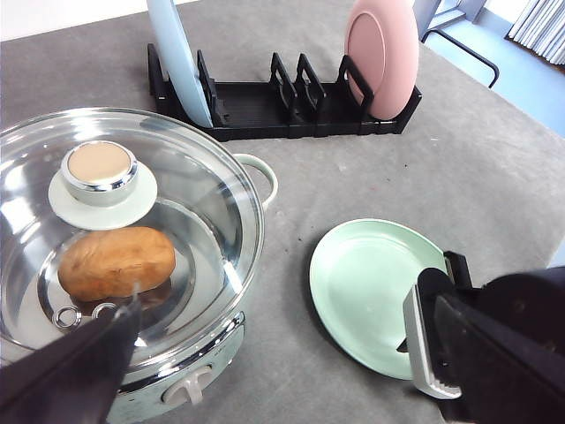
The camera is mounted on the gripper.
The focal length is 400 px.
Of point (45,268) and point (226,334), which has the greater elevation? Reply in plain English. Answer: Of point (45,268) and point (226,334), point (226,334) is higher.
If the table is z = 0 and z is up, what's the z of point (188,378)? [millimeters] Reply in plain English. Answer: Measured up from the table, point (188,378) is at 103mm.
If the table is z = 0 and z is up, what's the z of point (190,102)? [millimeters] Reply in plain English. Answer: Measured up from the table, point (190,102) is at 86mm.
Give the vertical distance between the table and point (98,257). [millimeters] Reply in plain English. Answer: Measured up from the table, point (98,257) is at 98mm.
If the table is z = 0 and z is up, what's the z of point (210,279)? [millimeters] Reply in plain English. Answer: Measured up from the table, point (210,279) is at 38mm.
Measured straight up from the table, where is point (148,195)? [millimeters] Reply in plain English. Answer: Relative to the table, the height of point (148,195) is 171mm.
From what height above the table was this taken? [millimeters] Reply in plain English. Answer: The camera is 409mm above the table.
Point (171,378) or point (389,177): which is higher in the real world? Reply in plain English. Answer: The one that's higher is point (171,378).
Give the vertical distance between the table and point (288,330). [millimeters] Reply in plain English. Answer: Point (288,330) is 0mm above the table.
